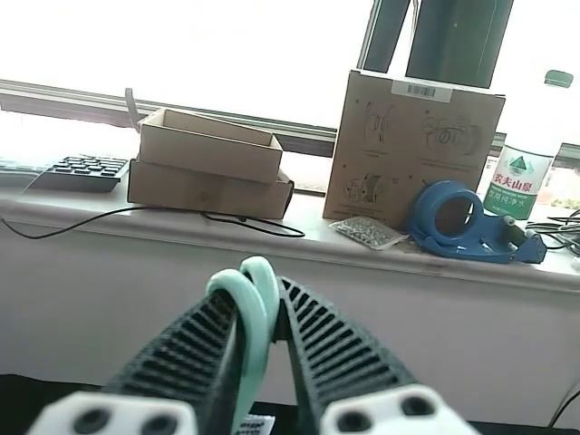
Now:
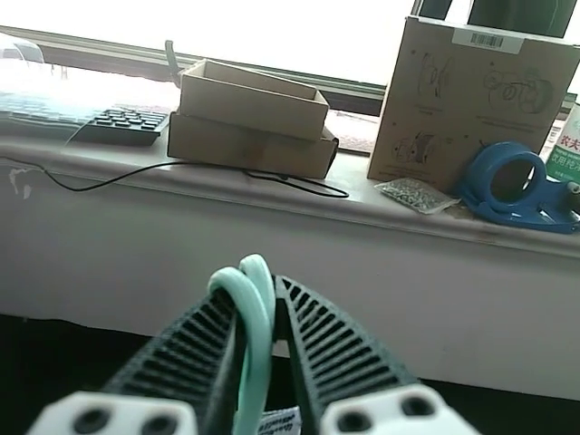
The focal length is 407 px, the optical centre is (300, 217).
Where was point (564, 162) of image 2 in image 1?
[499, 198]
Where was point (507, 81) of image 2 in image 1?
[442, 127]
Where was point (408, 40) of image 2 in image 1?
[352, 90]
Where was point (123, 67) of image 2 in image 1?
[82, 113]
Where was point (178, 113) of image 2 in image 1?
[138, 160]
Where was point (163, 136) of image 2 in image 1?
[123, 182]
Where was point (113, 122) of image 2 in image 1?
[73, 169]
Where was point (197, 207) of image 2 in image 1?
[157, 250]
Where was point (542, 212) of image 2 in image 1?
[484, 244]
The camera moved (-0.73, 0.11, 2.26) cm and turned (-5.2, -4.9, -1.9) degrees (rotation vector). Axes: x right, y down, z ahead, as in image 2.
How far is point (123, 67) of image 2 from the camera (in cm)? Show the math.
Same point in image 1: (82, 113)
Lens distortion: small
Without the rotation = (82, 113) rotated by (5.2, 4.9, 1.9) degrees = (124, 71)
Shift in y = 71 - 67 = 4 px, too small to triangulate
Depth ~ 94.1 cm
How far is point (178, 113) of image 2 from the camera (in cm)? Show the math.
Same point in image 1: (138, 160)
Lens distortion: small
Without the rotation = (138, 160) rotated by (5.2, 4.9, 1.9) degrees = (177, 119)
Shift in y = 119 - 113 = 6 px, too small to triangulate
Depth ~ 43.6 cm
